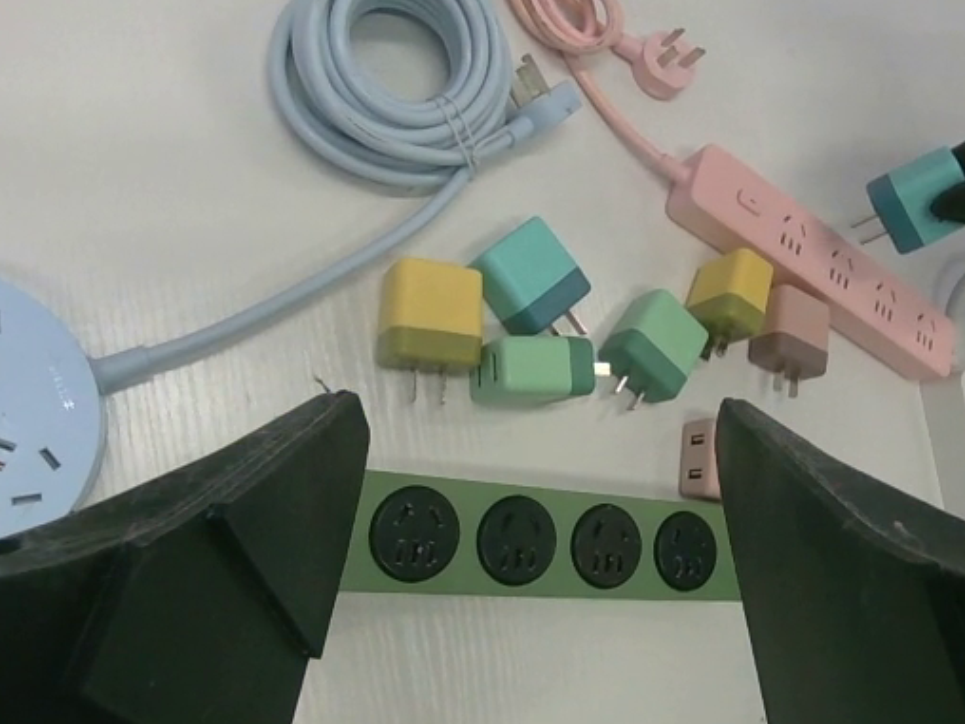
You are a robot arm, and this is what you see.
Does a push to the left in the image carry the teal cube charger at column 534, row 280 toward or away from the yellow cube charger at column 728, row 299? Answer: away from
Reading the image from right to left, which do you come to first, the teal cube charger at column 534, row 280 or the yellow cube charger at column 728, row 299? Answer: the yellow cube charger
